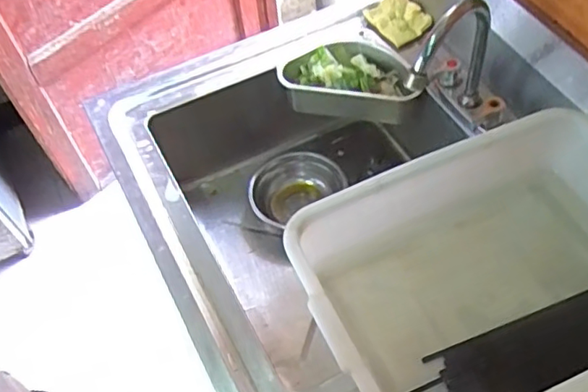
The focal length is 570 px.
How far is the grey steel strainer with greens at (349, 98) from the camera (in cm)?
93.3
